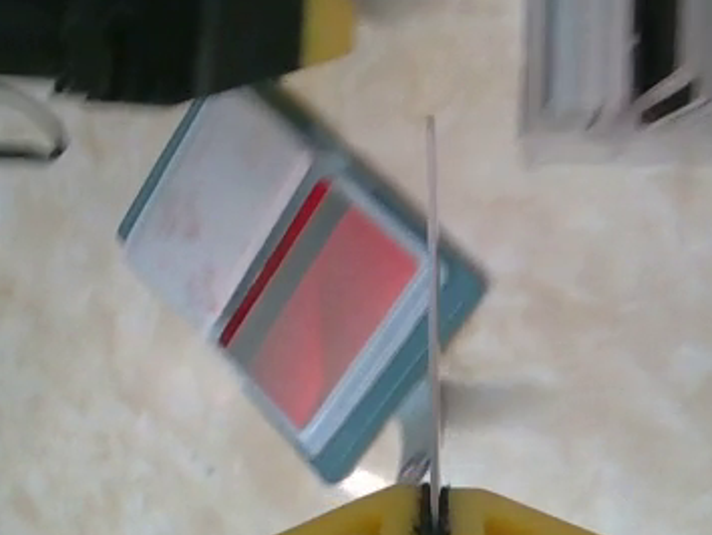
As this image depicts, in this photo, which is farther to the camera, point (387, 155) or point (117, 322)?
point (117, 322)

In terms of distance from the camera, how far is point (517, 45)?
271 mm

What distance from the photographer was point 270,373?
32.6 centimetres

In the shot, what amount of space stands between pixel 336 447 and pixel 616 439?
110 mm

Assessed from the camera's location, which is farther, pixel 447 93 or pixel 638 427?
pixel 447 93

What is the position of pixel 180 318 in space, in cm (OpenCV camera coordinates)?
(-7.8, 2.3, 36.4)

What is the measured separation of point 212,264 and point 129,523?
133 millimetres

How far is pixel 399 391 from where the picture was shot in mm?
297

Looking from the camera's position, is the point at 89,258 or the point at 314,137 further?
the point at 89,258

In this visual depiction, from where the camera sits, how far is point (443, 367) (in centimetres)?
28.9

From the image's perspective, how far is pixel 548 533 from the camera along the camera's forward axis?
3.01 inches

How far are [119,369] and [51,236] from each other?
82 millimetres

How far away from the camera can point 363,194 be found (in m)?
0.305

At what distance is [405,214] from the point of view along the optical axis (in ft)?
0.975

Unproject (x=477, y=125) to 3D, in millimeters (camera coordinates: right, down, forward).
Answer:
(44, -51, 281)

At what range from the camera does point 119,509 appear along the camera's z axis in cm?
38.7

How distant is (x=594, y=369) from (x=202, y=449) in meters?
0.182
